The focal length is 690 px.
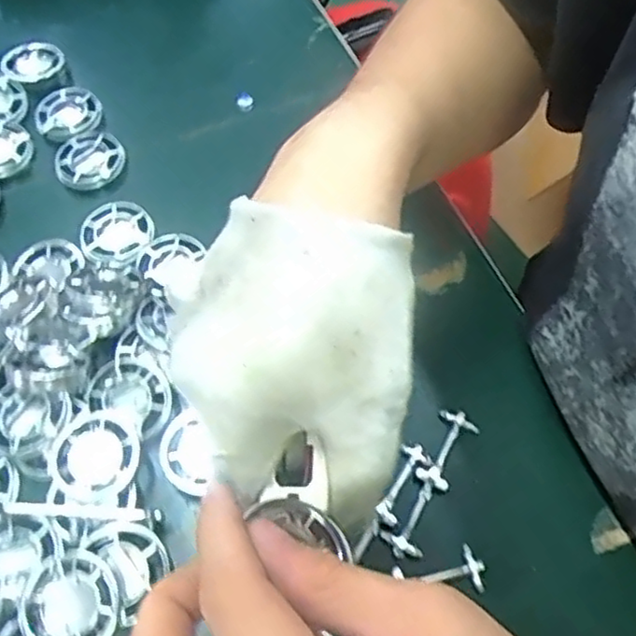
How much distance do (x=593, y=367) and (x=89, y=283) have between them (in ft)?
0.784

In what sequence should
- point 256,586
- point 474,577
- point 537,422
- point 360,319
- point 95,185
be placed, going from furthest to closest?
point 95,185 > point 537,422 > point 474,577 > point 360,319 > point 256,586

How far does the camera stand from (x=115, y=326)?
336 millimetres

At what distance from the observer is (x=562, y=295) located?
1.012 feet

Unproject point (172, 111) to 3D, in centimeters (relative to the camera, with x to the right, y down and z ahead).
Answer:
(-9.2, -13.0, 43.4)

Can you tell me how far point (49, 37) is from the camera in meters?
0.469

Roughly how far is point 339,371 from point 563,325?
0.444 ft

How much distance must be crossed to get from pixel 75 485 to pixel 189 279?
0.125m

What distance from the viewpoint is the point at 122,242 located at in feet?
1.235

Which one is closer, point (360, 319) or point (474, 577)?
point (360, 319)

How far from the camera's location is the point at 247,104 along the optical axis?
436 mm

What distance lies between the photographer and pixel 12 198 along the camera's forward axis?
0.397 metres

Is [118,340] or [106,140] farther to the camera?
[106,140]

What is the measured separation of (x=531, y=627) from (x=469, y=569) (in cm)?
3.4

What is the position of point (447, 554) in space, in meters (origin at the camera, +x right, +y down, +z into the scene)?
(0.055, 0.101, 0.294)

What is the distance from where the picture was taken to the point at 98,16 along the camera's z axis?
494 millimetres

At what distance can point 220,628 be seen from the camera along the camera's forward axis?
169 mm

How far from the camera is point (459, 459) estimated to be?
31.6 cm

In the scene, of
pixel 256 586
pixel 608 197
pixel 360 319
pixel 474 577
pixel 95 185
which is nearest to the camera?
pixel 256 586

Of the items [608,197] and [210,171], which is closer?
[608,197]

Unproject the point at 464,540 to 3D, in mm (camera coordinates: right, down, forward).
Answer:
(63, 96, 297)

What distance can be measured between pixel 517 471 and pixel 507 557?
3.9 centimetres

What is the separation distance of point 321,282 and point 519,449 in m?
0.155
